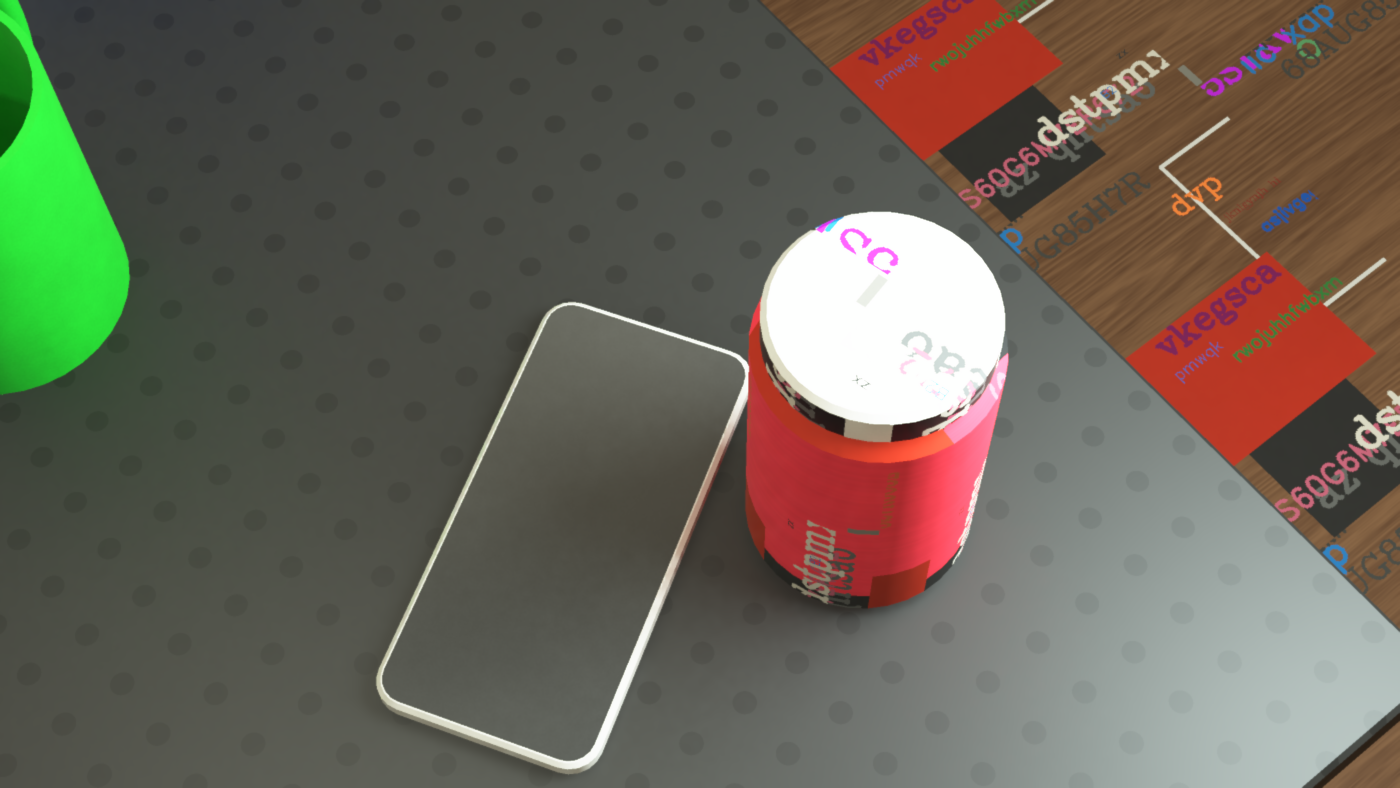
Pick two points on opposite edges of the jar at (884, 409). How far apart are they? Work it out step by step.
Real size ≈ 7.3 cm
Edge pixels: (747, 407), (996, 412)
Size in the image = √((996 - 747)² + (412 - 407)²) = 249 px
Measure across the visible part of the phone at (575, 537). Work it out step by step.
Real size ≈ 7.7 cm
Edge pixels: (462, 491), (673, 577)
Size in the image = √((673 - 462)² + (577 - 491)²) = 228 px
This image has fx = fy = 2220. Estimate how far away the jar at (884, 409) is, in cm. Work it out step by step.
Depth = focal length × real size / size in the image = 2220 × 7.3 / 249 = 65.1 cm
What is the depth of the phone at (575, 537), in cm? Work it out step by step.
Depth = focal length × real size / size in the image = 2220 × 7.7 / 228 = 75.0 cm
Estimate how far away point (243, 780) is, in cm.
70.2
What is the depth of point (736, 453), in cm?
75.4
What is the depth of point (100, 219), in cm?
75.2
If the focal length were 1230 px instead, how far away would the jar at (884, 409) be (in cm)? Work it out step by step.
Depth = focal length × real size / size in the image = 1230 × 7.3 / 249 = 36.1 cm
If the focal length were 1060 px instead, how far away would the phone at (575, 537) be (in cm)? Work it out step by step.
Depth = focal length × real size / size in the image = 1060 × 7.7 / 228 = 35.8 cm
